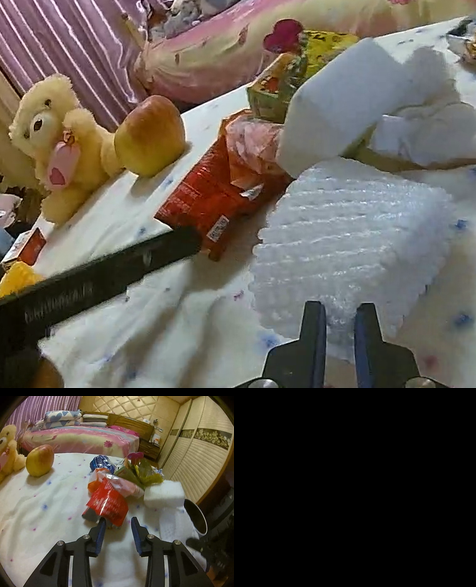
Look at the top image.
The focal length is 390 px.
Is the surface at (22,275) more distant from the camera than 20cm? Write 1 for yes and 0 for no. 1
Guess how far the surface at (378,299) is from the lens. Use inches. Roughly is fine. 4in
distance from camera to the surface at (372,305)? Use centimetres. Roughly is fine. 9cm
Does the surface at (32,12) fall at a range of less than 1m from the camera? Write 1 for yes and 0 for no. 0
